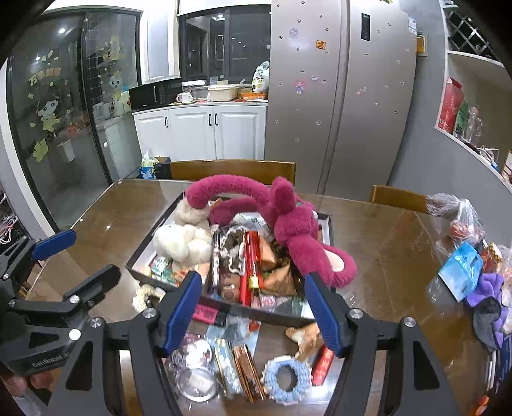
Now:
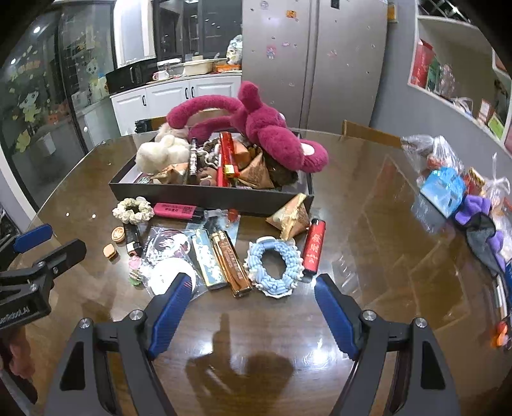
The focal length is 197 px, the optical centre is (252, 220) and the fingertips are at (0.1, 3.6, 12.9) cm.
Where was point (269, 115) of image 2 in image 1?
[301, 220]
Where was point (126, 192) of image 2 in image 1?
[145, 279]
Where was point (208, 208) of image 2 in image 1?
[230, 314]
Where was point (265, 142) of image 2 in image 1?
[295, 257]
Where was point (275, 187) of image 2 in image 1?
[298, 294]
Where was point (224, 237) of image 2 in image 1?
[244, 351]
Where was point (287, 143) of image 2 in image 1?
[317, 266]
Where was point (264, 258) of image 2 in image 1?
[279, 372]
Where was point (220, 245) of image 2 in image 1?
[241, 361]
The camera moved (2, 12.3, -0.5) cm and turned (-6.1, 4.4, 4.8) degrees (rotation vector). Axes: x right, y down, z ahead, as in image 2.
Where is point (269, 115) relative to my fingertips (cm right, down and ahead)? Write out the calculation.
Match in image 1: (301, 220)
Lens distortion: too large to triangulate
Depth by eye ≈ 25.6 cm
Right of the camera ≈ 2.5 cm
Down from the camera ≈ -15.4 cm
Offset = (right, down, depth) - fingertips = (2.5, -15.4, 25.6) - (0.1, 3.6, 12.9) = (2.4, -19.0, 12.7) cm
Would closing now pinch that exact spot? no
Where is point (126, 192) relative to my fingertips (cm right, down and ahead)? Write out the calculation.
Match in image 1: (145, 279)
Lens distortion: too large to triangulate
Depth by eye ≈ 26.2 cm
Right of the camera ≈ -19.8 cm
Down from the camera ≈ -4.5 cm
Offset = (right, down, depth) - fingertips = (-19.8, -4.5, 26.2) - (0.1, 3.6, 12.9) = (-19.9, -8.1, 13.3) cm
Would closing now pinch that exact spot? no
